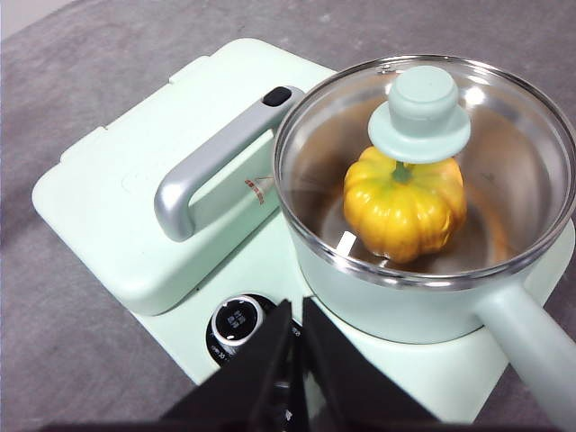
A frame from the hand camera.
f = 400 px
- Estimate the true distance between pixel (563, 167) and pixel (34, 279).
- 42.5cm
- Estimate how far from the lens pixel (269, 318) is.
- 10.7cm
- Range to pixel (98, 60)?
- 58.8cm
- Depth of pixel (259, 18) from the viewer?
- 59.5cm
